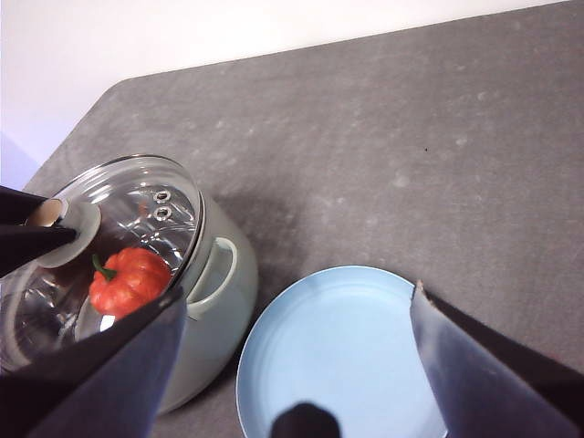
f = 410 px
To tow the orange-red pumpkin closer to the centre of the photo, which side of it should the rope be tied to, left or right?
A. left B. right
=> B.
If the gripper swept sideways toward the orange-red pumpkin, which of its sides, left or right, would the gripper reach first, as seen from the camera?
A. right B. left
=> A.
